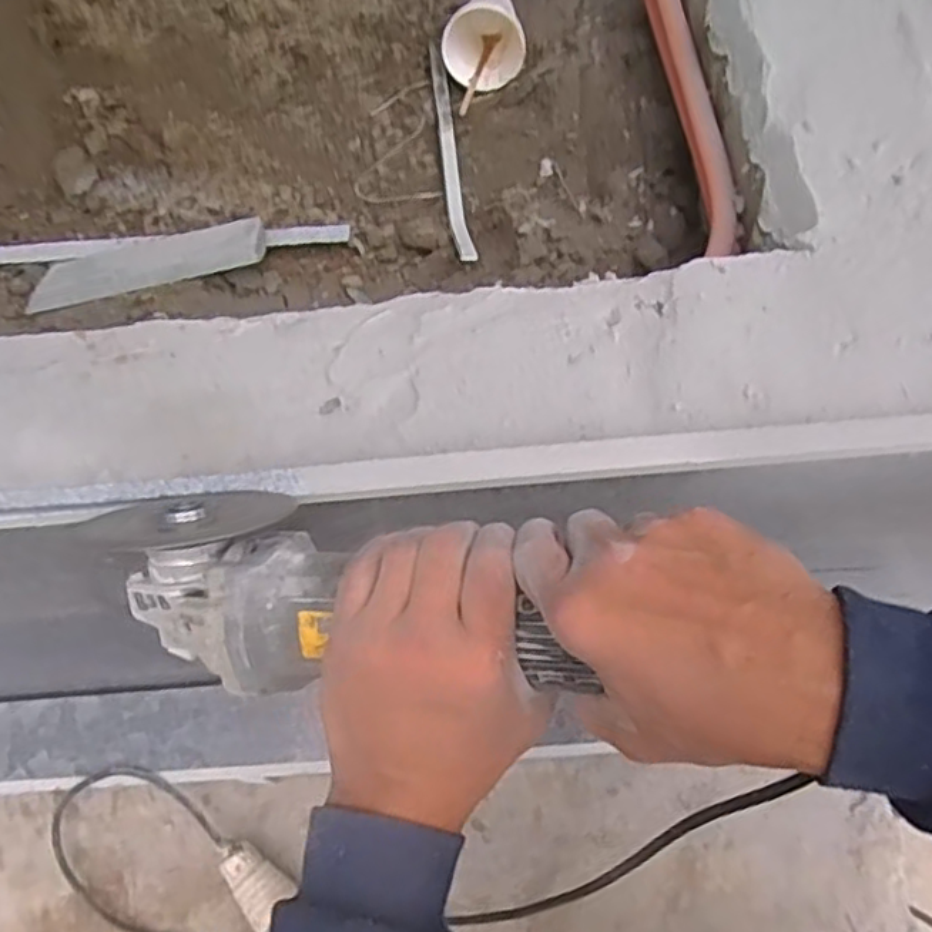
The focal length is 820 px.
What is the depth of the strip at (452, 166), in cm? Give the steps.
Endpoints: (430, 45), (467, 263)
Actual size ≈ 21.2 cm
Size in the image = √((467 − 430)² + (263 − 45)²) = 221 px
Depth = focal length × actual size ÷ size in the image = 820 × 21.2 ÷ 221 = 78.7 cm
